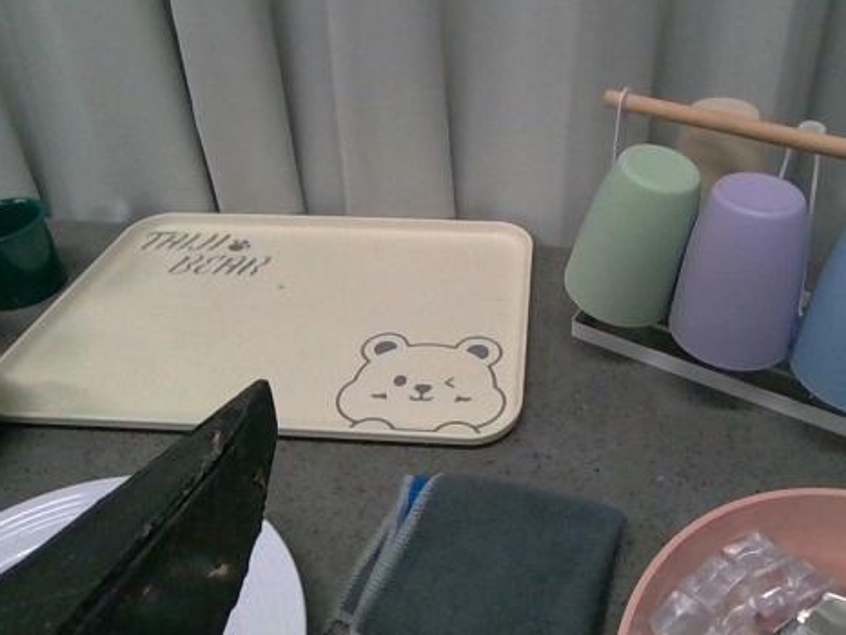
Operator: Horizontal alignment with the plate near (265,632) requires moving which way, left or right?
Robot: Left
Operator: Robot, how far up or down in your own frame do you need to shift to line up with the plate near (265,632) in centimetres? No need to be exact. Write numbers in words.
Robot: Down twenty-seven centimetres
Operator: how far away is the plate near (265,632) from the camera in this shot
Measure in centimetres. No need to be exact. Write numbers in words.
Robot: Thirty-five centimetres
